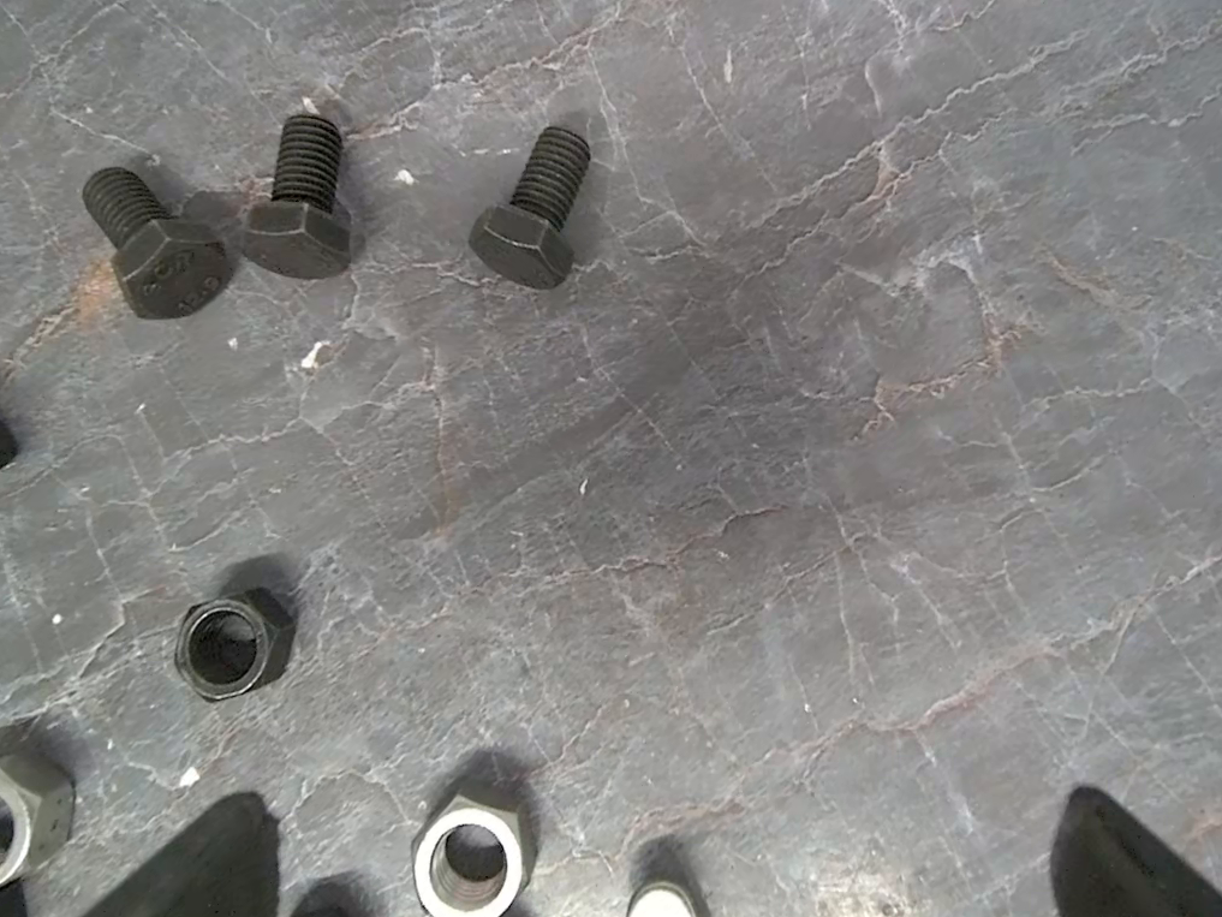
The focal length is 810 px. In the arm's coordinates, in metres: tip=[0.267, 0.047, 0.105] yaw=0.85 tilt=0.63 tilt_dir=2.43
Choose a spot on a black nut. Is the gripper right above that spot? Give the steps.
Black nut: pixel (232, 648)
Where the gripper would land: (659, 690)
Gap right in the picture ≈ -0.099 m
Gap up in the picture ≈ 0.010 m
Picture right, in the arm's axes = (cos(yaw), sin(yaw)) = (cos(0.85), sin(0.85)) = (0.660, 0.751)
Picture up, in the arm's axes = (-sin(yaw), cos(yaw)) = (-0.751, 0.660)
Move = gap right * picture right + gap up * picture up = -0.099 * (0.660, 0.751) + 0.010 * (-0.751, 0.660) = (-0.073, -0.068) m
Goal = tip + move = (0.267, 0.047) + (-0.073, -0.068) = (0.194, -0.021) m
Length of the move = sqrt((-0.073)^2 + (-0.068)^2) = 0.100 m
Lined up (within 0.02 m)? 0.100 >= 0.02, so no
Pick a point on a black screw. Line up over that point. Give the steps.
Black screw: pixel (176, 262)
Where the gripper would land: (659, 690)
Gap right in the picture ≈ -0.109 m
Gap up in the picture ≈ 0.091 m
Picture right, in the arm's axes = (cos(yaw), sin(yaw)) = (cos(0.85), sin(0.85)) = (0.660, 0.751)
Picture up, in the arm's axes = (-sin(yaw), cos(yaw)) = (-0.751, 0.660)
Move = gap right * picture right + gap up * picture up = -0.109 * (0.660, 0.751) + 0.091 * (-0.751, 0.660) = (-0.140, -0.022) m
Goal = tip + move = (0.267, 0.047) + (-0.140, -0.022) = (0.127, 0.025) m
Length of the move = sqrt((-0.140)^2 + (-0.022)^2) = 0.142 m
Lined up already (within 0.02 m)? 0.142 >= 0.02, so no
